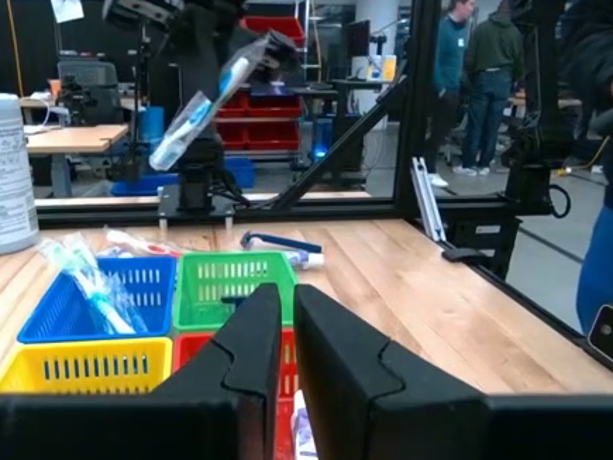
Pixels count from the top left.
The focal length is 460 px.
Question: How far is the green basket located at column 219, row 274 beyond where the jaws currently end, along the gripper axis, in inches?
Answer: 14

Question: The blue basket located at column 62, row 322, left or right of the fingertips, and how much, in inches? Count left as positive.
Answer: +7

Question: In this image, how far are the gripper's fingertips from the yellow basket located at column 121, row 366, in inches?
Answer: 10

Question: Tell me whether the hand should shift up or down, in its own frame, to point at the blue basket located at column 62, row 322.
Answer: down

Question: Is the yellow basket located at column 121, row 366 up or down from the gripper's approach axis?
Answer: down

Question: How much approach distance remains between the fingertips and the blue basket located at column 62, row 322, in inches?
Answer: 10

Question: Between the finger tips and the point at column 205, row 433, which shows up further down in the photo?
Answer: the point at column 205, row 433

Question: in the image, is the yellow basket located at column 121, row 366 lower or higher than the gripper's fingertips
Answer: lower

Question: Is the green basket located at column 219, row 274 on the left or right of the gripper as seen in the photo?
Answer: left

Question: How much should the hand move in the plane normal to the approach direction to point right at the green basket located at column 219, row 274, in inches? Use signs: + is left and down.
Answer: +2, +6

